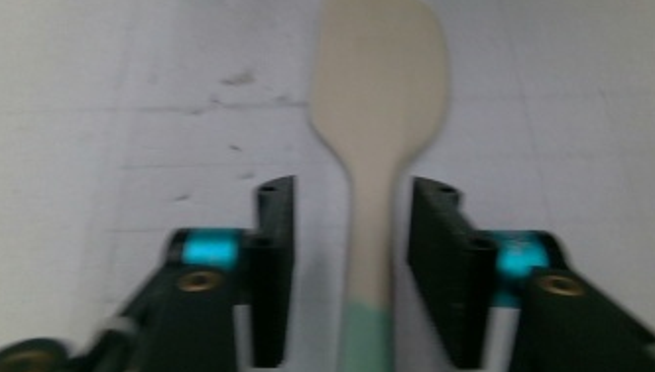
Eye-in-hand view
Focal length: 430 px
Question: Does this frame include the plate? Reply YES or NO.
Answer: NO

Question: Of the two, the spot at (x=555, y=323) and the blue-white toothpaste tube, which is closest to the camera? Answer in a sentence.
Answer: I can't answer that: there isn't a blue-white toothpaste tube in the photo.

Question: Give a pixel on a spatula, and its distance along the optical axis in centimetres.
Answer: (x=380, y=134), 12.4 cm

